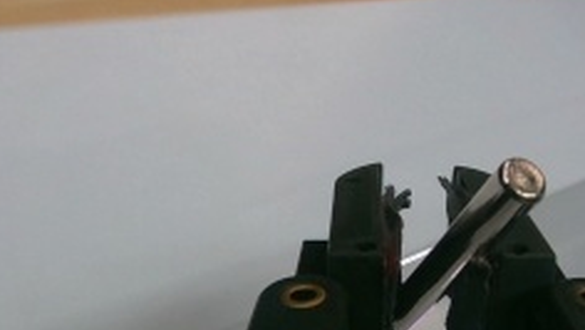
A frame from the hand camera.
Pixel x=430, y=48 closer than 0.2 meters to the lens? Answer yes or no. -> No.
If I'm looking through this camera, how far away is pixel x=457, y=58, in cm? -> 28.3 centimeters.
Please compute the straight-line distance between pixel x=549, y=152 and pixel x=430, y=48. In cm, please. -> 8.6 centimeters.
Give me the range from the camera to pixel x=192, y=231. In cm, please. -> 18.6 centimeters.
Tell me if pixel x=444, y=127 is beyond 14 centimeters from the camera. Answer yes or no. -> Yes.
